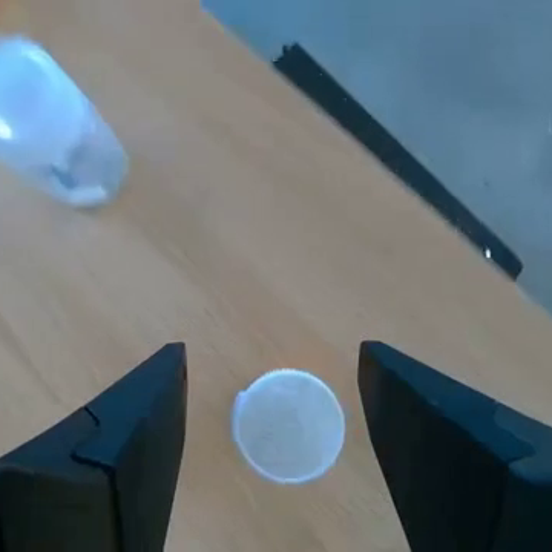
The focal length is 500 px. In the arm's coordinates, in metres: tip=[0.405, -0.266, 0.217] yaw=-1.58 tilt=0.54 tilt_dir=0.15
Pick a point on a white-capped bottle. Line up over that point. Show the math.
White-capped bottle: pixel (289, 425)
Where the gripper would land: (284, 363)
Offset right in the image: about 0.001 m
Offset up in the image: about -0.021 m
Image right, in the arm's axes = (cos(yaw), sin(yaw)) = (cos(-1.58), sin(-1.58)) = (-0.009, -1.000)
Image up, in the arm's axes = (-sin(yaw), cos(yaw)) = (1.000, -0.009)
Move = offset right * image right + offset up * image up = 0.001 * (-0.009, -1.000) + (-0.021) * (1.000, -0.009) = (-0.021, -0.001) m
Target = tip + move = (0.405, -0.266) + (-0.021, -0.001) = (0.384, -0.267) m
Length of the move = sqrt((-0.021)^2 + (-0.001)^2) = 0.021 m
Lined up to begin with (within 0.02 m)? 0.021 >= 0.02, so no
